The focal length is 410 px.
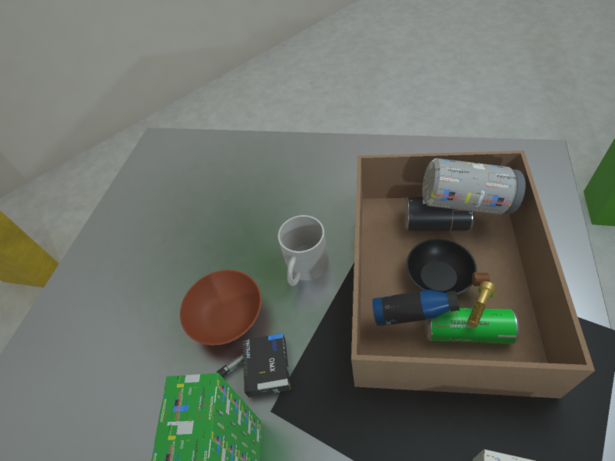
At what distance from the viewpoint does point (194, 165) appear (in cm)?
102.6

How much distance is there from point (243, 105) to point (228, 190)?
5.830 feet

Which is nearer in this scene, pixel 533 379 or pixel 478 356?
pixel 533 379

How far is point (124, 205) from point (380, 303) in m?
0.658

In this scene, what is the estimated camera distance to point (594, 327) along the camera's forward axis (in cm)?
66.1

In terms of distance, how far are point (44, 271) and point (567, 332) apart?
2.040 metres

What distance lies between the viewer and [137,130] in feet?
8.425

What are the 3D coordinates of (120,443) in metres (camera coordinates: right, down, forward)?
(-0.293, 0.334, 0.648)

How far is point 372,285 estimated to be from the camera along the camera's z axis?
755 mm

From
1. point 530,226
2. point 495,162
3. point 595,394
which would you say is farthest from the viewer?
point 495,162

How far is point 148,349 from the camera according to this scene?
2.424 ft

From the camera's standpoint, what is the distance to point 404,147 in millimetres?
970

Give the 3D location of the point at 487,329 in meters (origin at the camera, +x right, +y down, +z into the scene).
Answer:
(0.273, 0.150, 0.630)

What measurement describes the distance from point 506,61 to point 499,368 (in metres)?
2.509

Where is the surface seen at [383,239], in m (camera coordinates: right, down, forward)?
(0.150, 0.017, 0.814)

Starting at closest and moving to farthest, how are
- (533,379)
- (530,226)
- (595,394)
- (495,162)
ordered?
(533,379)
(595,394)
(530,226)
(495,162)

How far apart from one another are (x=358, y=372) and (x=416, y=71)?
7.794 ft

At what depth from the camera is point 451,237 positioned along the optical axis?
79.7 cm

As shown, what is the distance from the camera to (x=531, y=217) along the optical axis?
0.697 m

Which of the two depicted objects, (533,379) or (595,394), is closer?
(533,379)

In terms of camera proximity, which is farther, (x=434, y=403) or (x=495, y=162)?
(x=495, y=162)

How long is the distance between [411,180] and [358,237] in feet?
0.732

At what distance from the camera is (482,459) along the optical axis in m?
0.516
